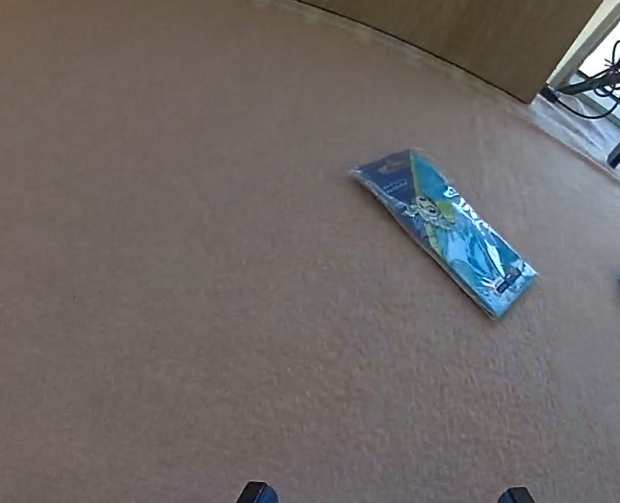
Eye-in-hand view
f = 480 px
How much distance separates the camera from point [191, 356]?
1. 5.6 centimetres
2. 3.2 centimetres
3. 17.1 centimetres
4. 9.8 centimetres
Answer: 3. 17.1 centimetres
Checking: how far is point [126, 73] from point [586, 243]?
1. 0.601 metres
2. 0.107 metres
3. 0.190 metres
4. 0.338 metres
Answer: 4. 0.338 metres
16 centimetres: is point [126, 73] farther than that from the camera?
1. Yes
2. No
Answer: 1. Yes
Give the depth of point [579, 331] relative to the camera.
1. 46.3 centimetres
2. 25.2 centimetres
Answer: 2. 25.2 centimetres
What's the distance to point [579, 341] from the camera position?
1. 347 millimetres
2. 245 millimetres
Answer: 2. 245 millimetres
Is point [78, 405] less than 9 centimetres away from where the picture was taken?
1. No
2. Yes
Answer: 1. No
